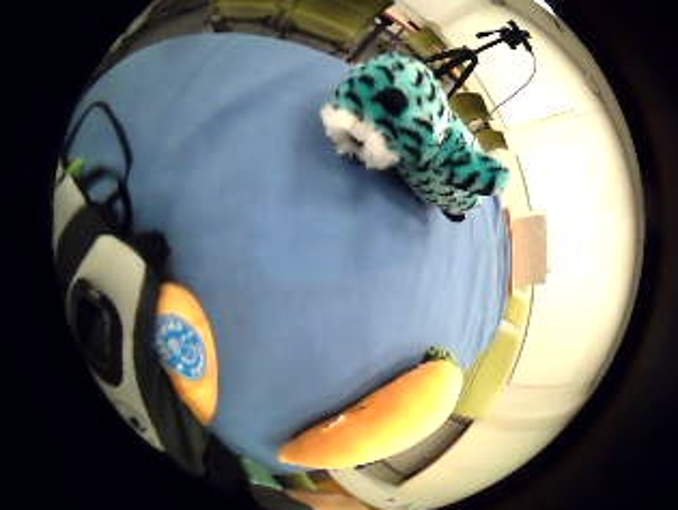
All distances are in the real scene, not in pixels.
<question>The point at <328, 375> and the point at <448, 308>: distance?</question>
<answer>Just about 14.4 centimeters.</answer>
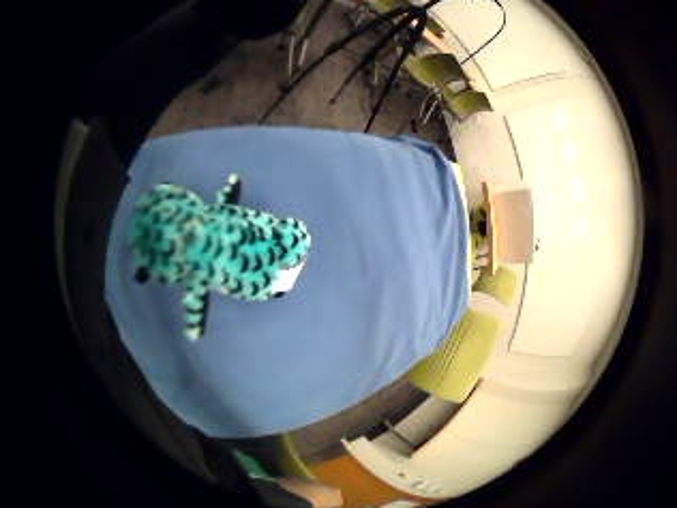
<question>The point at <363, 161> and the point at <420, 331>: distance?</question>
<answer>Just about 31.9 centimeters.</answer>
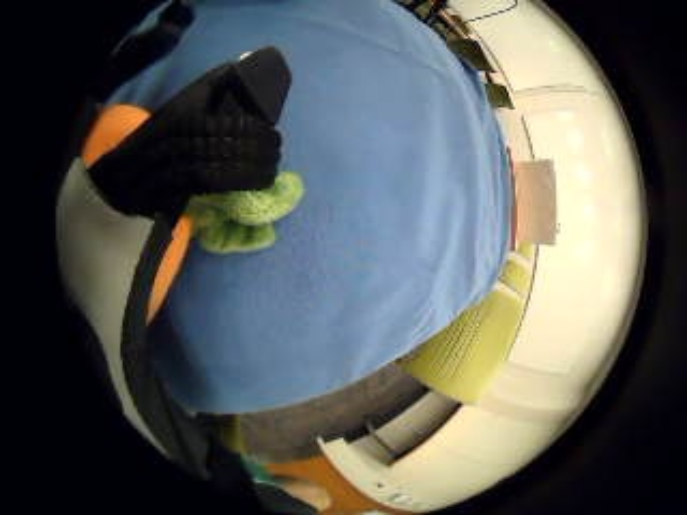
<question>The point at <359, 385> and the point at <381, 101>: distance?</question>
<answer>Just about 194.0 centimeters.</answer>
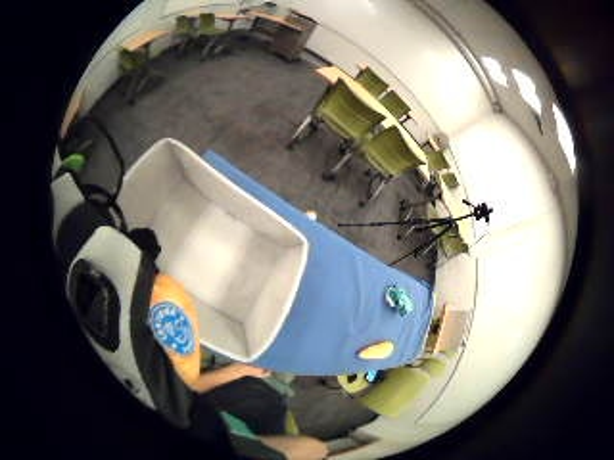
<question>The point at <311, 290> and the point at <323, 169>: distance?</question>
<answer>Just about 149.6 centimeters.</answer>
